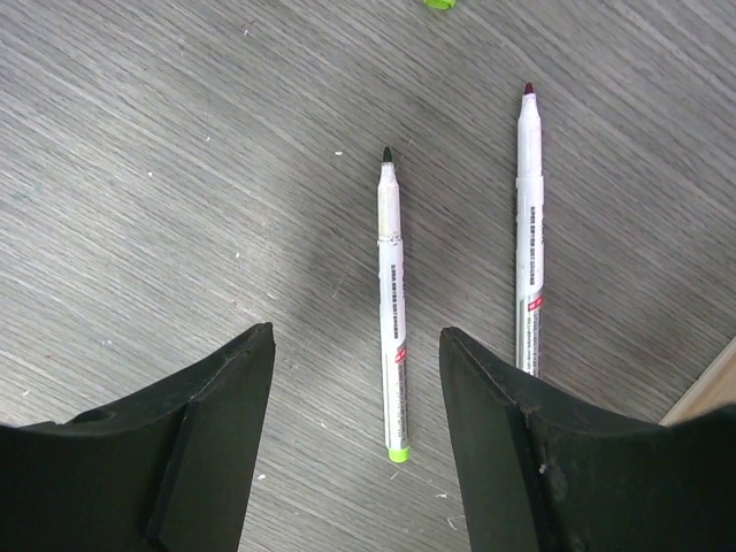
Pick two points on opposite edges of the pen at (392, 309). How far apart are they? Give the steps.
Actual span ≈ 13.3 cm
Edges: (387, 147), (397, 461)
Span in the image = √((397 − 387)² + (461 − 147)²) = 314 px
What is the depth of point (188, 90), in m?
0.17
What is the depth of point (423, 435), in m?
0.21
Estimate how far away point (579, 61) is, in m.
0.16
